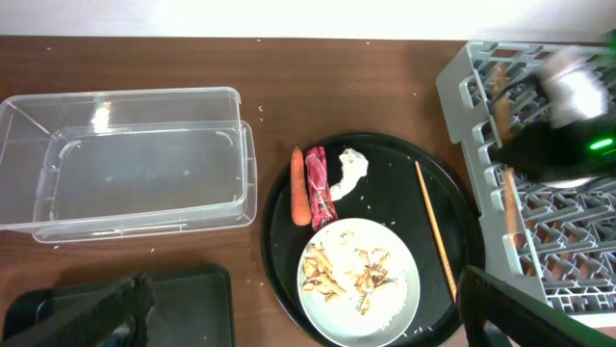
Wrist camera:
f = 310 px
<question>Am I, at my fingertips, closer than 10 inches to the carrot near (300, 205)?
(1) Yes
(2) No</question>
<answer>2</answer>
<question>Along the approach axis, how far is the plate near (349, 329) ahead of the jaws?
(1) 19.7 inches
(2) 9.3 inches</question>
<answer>2</answer>
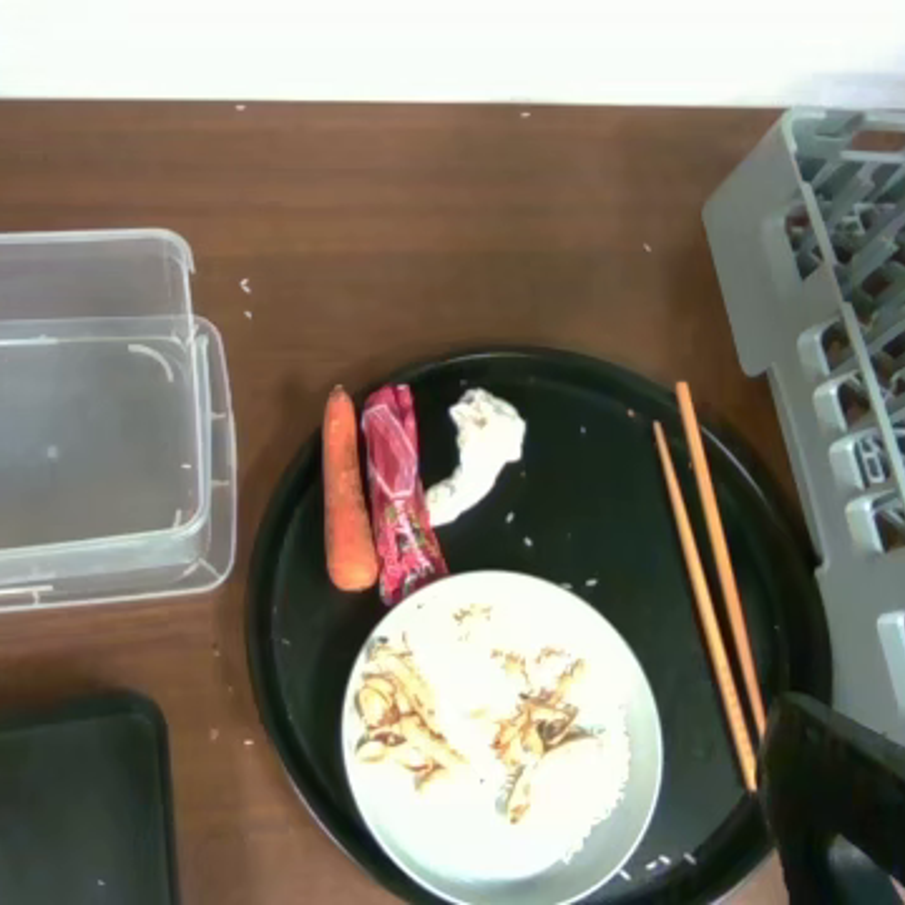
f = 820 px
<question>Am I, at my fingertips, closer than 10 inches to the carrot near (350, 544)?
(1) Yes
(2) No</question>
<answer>2</answer>
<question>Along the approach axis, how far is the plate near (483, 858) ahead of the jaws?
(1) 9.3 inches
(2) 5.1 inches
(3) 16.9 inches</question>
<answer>1</answer>
